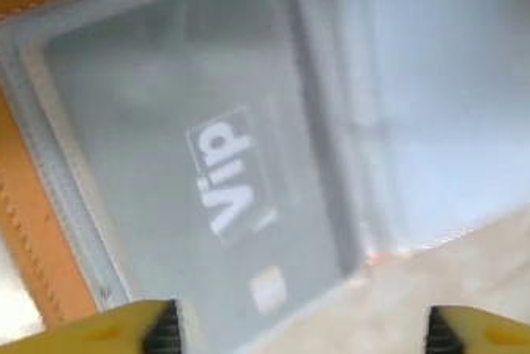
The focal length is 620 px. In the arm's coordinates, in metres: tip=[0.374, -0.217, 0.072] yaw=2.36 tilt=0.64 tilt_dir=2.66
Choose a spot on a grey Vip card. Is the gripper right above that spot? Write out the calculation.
Grey Vip card: pixel (197, 149)
Going straight down, the gripper lands at: (173, 217)
Offset right in the picture ≈ 0.006 m
Offset up in the picture ≈ 0.014 m
Picture right, in the arm's axes = (cos(yaw), sin(yaw)) = (cos(2.36), sin(2.36)) = (-0.710, 0.704)
Picture up, in the arm's axes = (-sin(yaw), cos(yaw)) = (-0.704, -0.710)
Move = offset right × picture right + offset up × picture up = 0.006 × (-0.710, 0.704) + 0.014 × (-0.704, -0.710) = (-0.014, -0.006) m
Target = tip + move = (0.374, -0.217) + (-0.014, -0.006) = (0.360, -0.223) m
Distance to move = √((-0.014)² + (-0.006)²) = 0.015 m
Lined up (within 0.02 m)? 0.015 < 0.02, so yes
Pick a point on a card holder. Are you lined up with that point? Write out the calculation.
Card holder: pixel (8, 149)
Going straight down, the gripper lands at: (173, 217)
Offset right in the picture ≈ -0.030 m
Offset up in the picture ≈ 0.020 m
Picture right, in the arm's axes = (cos(yaw), sin(yaw)) = (cos(2.36), sin(2.36)) = (-0.710, 0.704)
Picture up, in the arm's axes = (-sin(yaw), cos(yaw)) = (-0.704, -0.710)
Move = offset right × picture right + offset up × picture up = -0.030 × (-0.710, 0.704) + 0.020 × (-0.704, -0.710) = (0.007, -0.035) m
Target = tip + move = (0.374, -0.217) + (0.007, -0.035) = (0.381, -0.252) m
Distance to move = √(0.007² + (-0.035)²) = 0.036 m
Lined up (within 0.02 m)? 0.036 ≥ 0.02, so no
